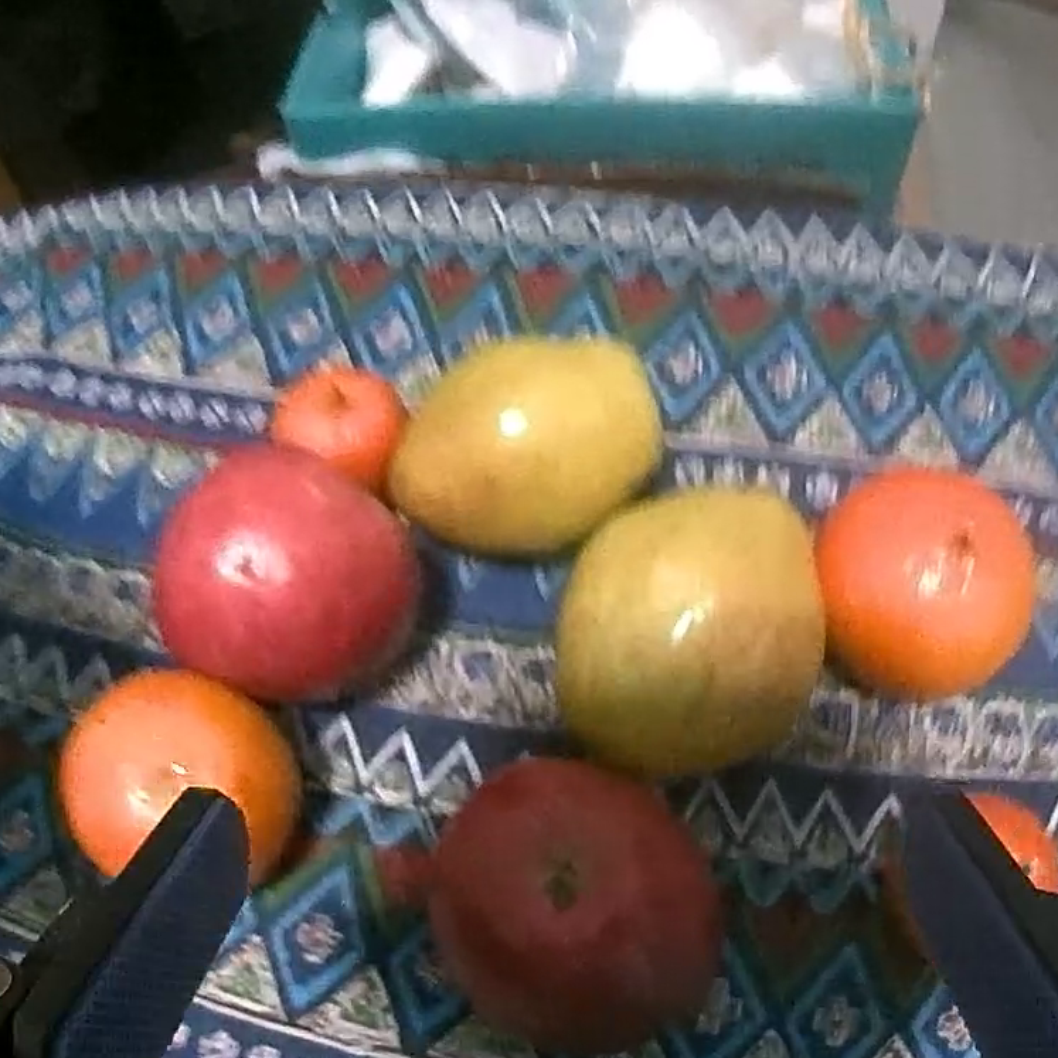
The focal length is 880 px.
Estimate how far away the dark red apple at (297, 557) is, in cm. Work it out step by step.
True size ≈ 6.1 cm
Edges: (237, 688), (337, 472)
Size in the image = √((337 − 237)² + (688 − 472)²) = 238 px
Depth = focal length × true size ÷ size in the image = 880 × 6.1 ÷ 238 = 22.6 cm
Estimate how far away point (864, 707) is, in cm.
25.1
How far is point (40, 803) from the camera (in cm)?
23.3
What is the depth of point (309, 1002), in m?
0.211
